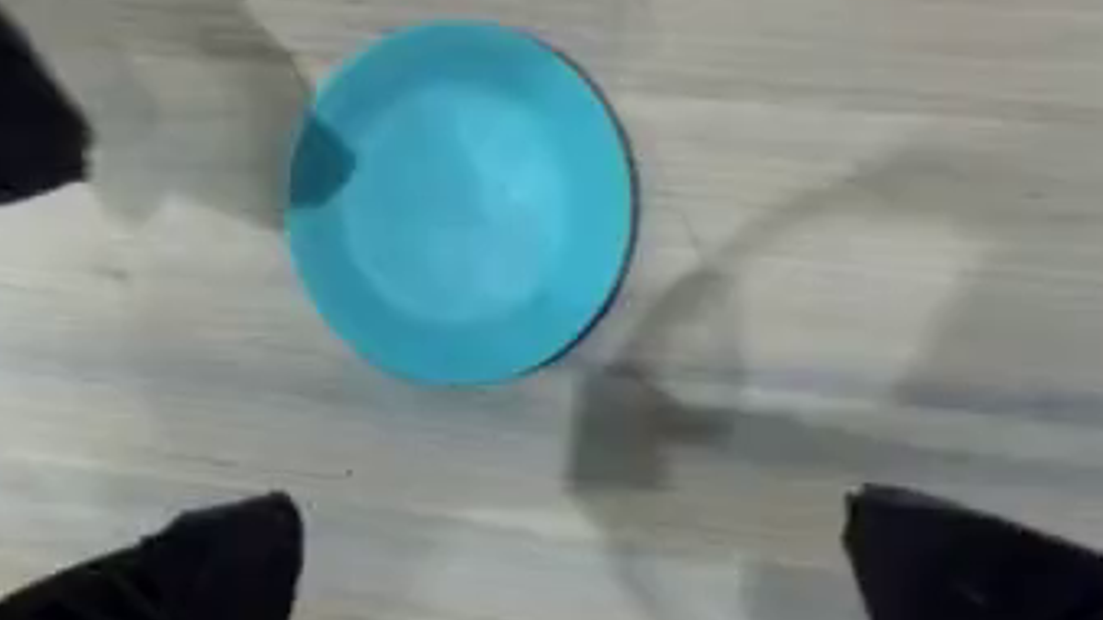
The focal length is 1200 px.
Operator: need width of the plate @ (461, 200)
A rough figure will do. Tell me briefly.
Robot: 12 centimeters wide.
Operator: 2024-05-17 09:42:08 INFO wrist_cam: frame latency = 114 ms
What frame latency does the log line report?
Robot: 114 ms
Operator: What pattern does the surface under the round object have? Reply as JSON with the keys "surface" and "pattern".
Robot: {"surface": "tabletop or floor", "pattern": "streaky, wood-like grain"}
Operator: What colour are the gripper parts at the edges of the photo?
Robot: Black
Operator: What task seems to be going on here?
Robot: A gripper seems to be positioned above a round dish, perhaps to pick it up or having just put it down.
